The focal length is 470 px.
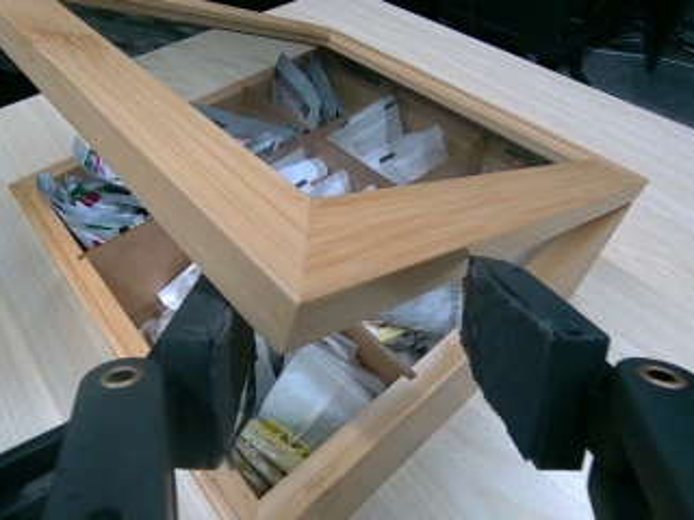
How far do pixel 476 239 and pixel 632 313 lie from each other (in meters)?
0.227

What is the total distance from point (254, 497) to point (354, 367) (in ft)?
0.214

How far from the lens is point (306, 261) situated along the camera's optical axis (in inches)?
3.12

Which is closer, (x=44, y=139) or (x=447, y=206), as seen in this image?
(x=447, y=206)

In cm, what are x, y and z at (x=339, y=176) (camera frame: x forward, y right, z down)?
(26.2, -0.5, -4.6)

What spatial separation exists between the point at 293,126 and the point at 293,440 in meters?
0.171

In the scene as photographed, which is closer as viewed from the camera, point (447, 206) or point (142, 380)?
point (142, 380)

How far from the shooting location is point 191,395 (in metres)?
0.068

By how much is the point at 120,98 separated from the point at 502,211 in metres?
0.107

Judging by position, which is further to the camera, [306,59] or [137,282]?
[306,59]

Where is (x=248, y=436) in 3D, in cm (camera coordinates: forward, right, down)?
(16.3, -3.5, 6.2)

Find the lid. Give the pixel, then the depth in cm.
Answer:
(326, 241), 8.6 cm

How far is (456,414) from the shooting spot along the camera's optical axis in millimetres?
243

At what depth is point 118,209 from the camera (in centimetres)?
23.9

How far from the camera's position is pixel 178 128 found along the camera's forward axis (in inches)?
4.19

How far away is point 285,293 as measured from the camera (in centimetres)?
7.2

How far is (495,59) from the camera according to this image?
48.2 cm

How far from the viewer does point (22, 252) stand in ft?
1.013
